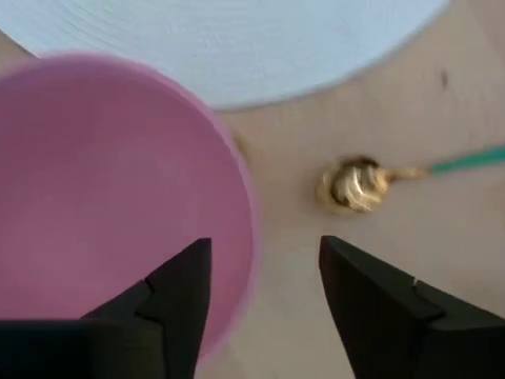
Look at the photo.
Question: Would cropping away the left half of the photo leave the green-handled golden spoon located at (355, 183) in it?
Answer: yes

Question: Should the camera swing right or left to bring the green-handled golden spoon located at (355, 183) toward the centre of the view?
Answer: right

